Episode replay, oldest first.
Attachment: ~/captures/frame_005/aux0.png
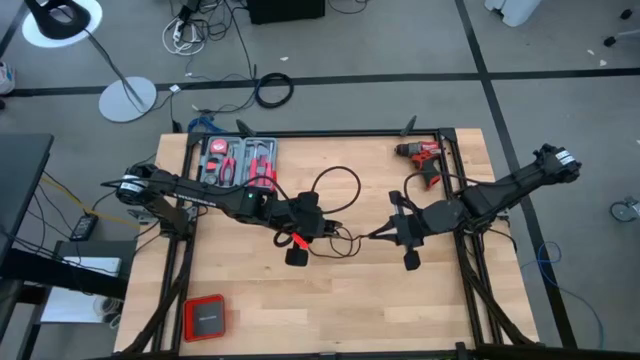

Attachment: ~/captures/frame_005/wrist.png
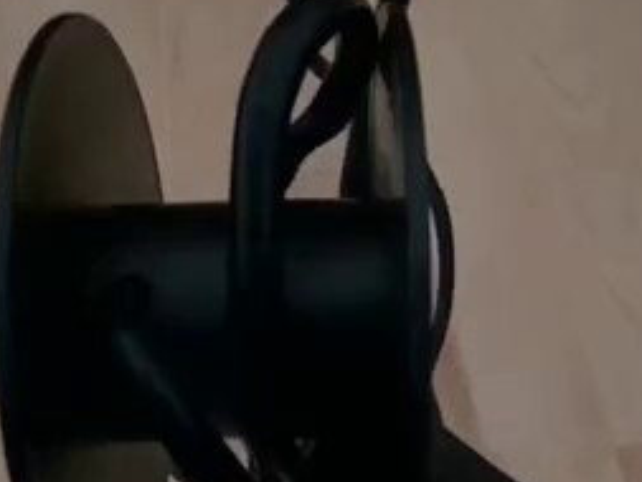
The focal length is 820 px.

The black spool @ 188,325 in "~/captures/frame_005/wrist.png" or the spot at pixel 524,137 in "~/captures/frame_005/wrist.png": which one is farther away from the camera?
The spot at pixel 524,137 in "~/captures/frame_005/wrist.png".
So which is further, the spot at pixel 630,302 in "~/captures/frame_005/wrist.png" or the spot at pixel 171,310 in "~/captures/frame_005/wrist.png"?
The spot at pixel 630,302 in "~/captures/frame_005/wrist.png".
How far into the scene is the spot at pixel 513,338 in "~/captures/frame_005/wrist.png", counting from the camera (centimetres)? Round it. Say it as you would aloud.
Thirty centimetres.
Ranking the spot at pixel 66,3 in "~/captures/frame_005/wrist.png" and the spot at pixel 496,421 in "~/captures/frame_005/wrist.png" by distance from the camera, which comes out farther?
The spot at pixel 66,3 in "~/captures/frame_005/wrist.png".
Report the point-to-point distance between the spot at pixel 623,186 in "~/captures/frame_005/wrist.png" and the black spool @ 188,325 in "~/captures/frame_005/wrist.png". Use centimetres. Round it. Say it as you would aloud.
Twenty-six centimetres.
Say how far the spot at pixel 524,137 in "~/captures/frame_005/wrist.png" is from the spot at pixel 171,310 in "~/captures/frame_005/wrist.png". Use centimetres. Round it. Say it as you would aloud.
Twenty-six centimetres.
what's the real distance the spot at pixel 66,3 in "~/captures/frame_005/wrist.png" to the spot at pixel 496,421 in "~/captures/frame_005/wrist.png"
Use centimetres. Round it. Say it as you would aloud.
Twenty-seven centimetres.
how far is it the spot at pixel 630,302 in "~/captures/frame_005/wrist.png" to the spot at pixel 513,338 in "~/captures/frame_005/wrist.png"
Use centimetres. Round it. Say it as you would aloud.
Five centimetres.
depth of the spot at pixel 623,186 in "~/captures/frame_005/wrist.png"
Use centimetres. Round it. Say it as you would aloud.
Thirty-three centimetres.
